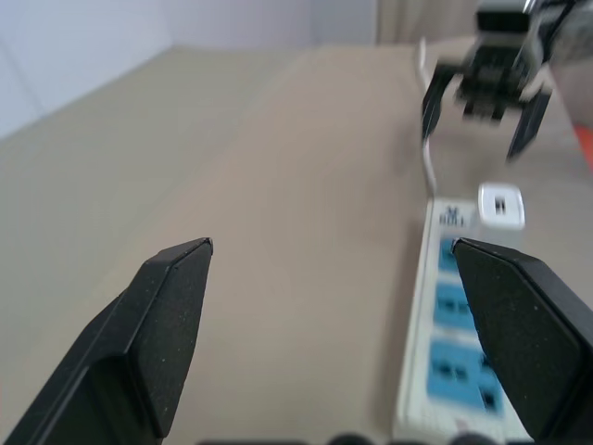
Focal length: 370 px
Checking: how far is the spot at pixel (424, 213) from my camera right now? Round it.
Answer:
32 cm
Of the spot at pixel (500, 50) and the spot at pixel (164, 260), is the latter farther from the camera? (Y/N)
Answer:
N
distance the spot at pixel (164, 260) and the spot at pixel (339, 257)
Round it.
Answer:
23 cm
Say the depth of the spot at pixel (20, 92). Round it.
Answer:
57 cm
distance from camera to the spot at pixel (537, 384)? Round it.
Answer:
7 cm
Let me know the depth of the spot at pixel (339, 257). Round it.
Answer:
30 cm
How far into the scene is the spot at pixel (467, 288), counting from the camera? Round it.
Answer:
9 cm
